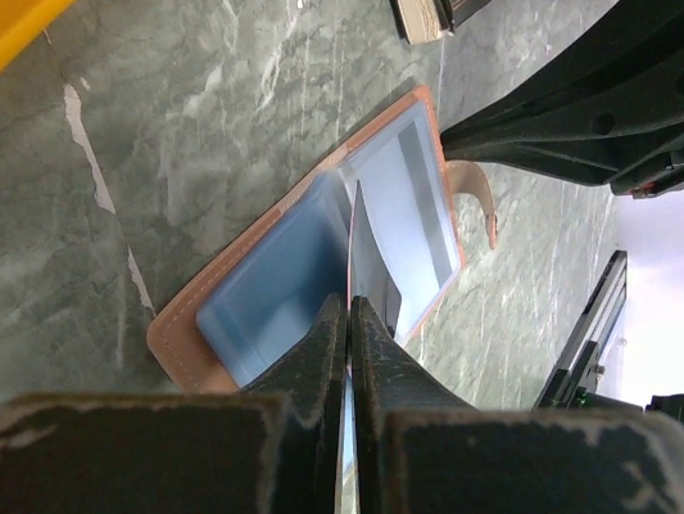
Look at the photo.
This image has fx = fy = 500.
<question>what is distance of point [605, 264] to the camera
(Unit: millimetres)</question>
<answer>approximately 593 millimetres</answer>
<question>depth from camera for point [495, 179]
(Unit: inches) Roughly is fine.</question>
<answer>approximately 12 inches</answer>
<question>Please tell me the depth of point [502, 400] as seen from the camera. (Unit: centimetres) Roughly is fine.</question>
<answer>approximately 37 centimetres</answer>
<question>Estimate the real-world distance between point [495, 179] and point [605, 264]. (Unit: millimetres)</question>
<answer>approximately 365 millimetres</answer>
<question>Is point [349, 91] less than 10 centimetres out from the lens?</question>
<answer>no</answer>
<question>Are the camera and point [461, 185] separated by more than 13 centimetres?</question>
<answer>yes</answer>
